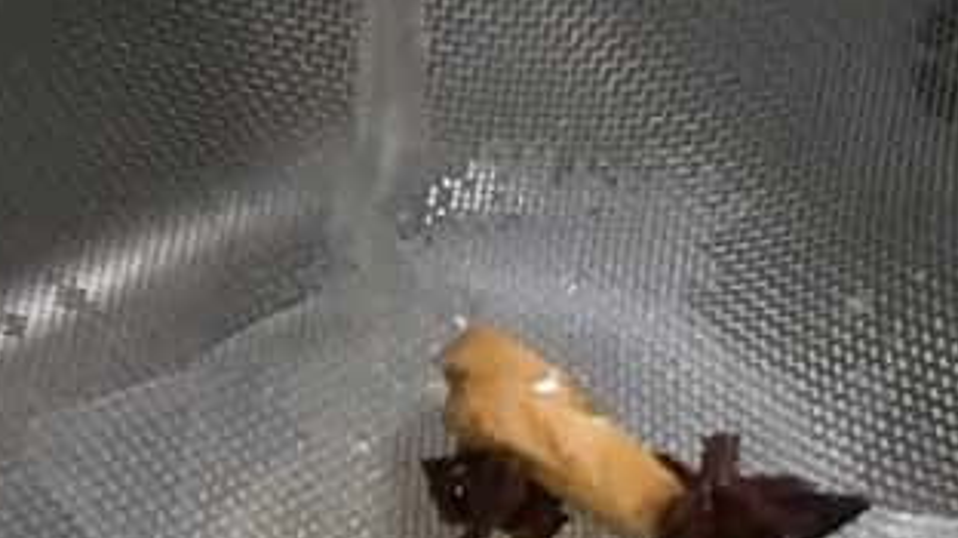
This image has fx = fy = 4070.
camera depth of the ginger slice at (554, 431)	46.3 centimeters
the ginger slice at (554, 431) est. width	1.1 centimeters
